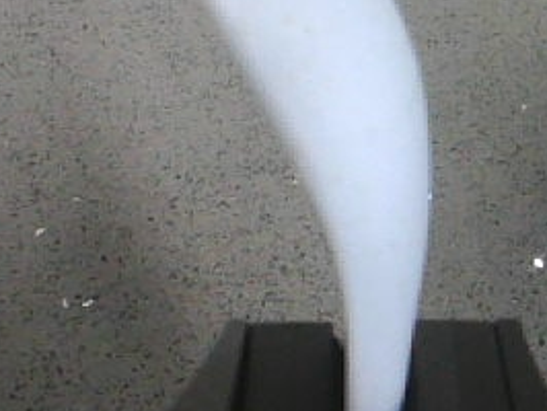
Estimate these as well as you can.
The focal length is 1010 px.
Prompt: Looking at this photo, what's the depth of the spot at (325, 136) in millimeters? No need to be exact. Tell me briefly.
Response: 99 mm from the camera.

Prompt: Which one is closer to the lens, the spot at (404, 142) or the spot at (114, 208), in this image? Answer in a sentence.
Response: The spot at (404, 142) is closer to the camera.

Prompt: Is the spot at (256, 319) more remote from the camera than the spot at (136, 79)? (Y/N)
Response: N

